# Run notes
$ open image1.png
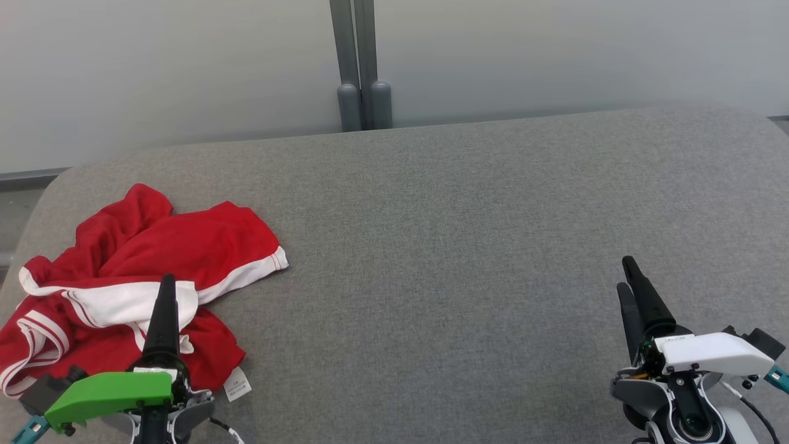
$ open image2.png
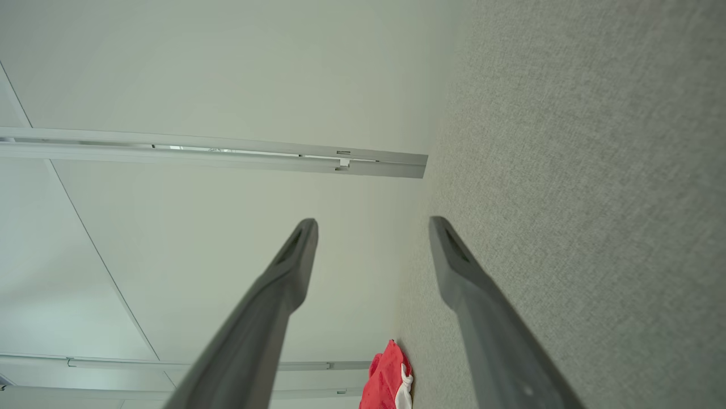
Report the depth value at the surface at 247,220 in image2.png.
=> About 0.847m
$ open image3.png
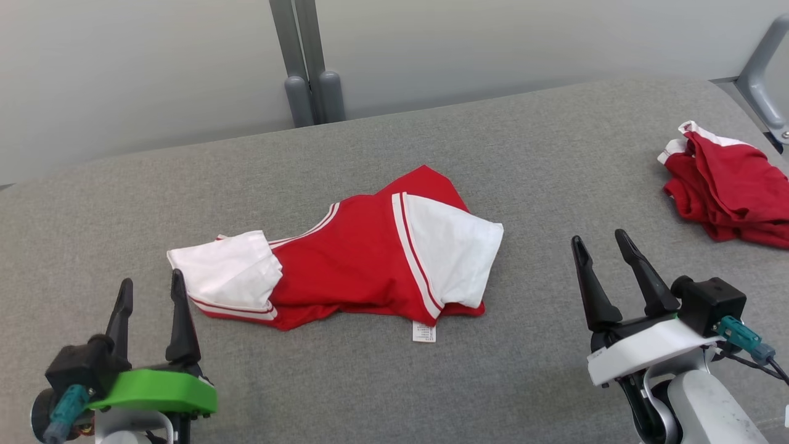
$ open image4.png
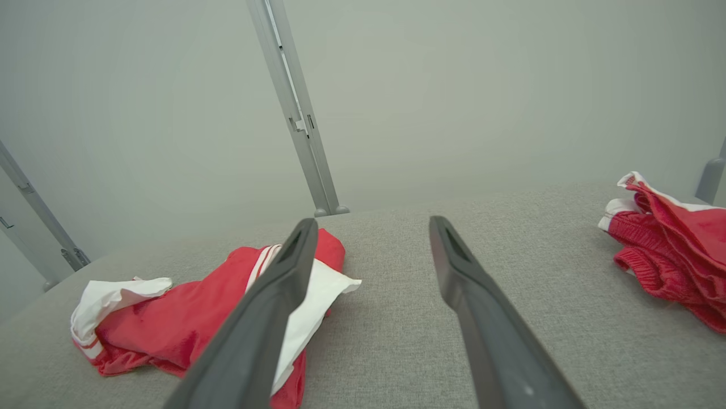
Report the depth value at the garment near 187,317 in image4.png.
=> About 0.253m
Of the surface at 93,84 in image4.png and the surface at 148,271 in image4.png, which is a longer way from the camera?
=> The surface at 93,84 in image4.png
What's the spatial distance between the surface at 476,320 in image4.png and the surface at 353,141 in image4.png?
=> About 0.681m
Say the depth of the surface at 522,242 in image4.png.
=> About 0.320m
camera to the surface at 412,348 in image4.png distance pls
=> About 0.230m
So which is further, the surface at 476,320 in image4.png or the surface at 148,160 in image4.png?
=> The surface at 148,160 in image4.png
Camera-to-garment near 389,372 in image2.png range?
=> About 0.454m
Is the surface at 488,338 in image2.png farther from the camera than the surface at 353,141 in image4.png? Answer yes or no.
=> No
